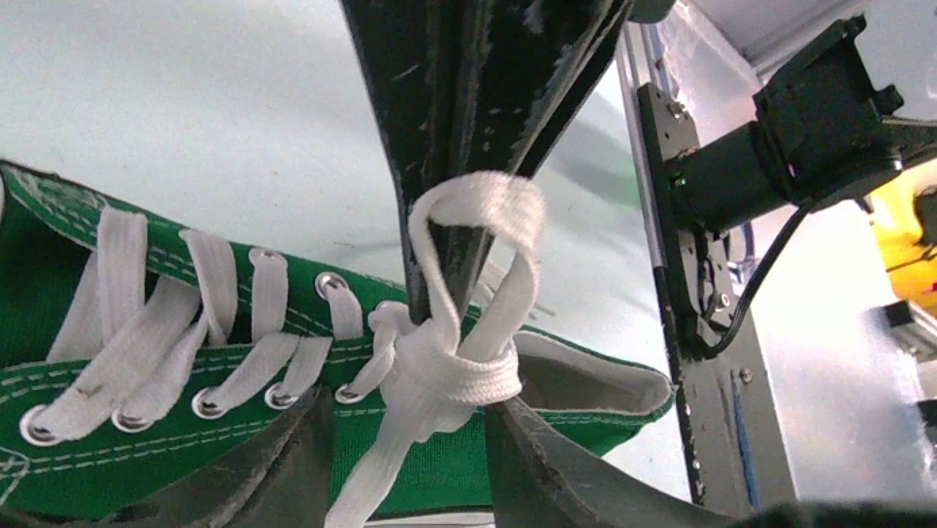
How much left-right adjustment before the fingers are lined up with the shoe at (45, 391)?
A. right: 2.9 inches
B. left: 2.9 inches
B

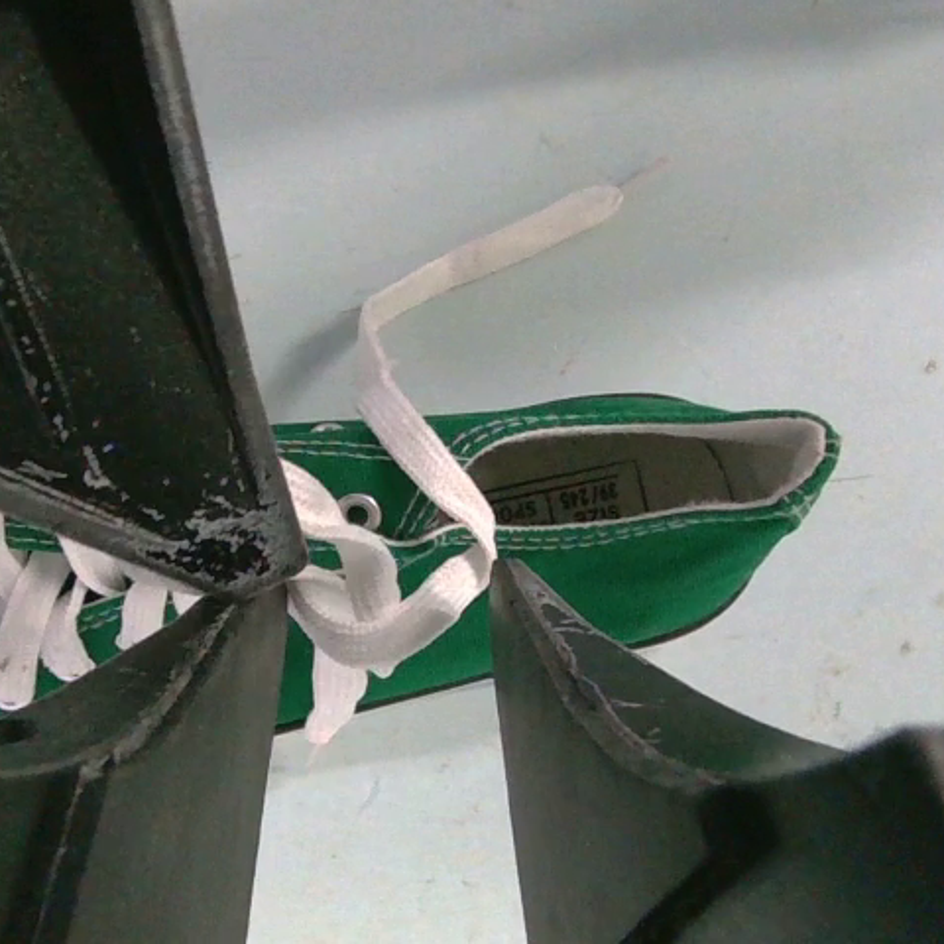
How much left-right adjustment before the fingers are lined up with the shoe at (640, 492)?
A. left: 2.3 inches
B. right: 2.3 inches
B

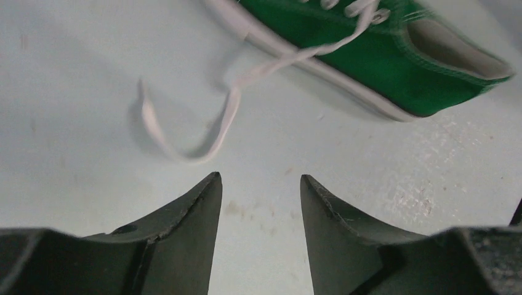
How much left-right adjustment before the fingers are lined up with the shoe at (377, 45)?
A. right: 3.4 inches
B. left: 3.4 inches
A

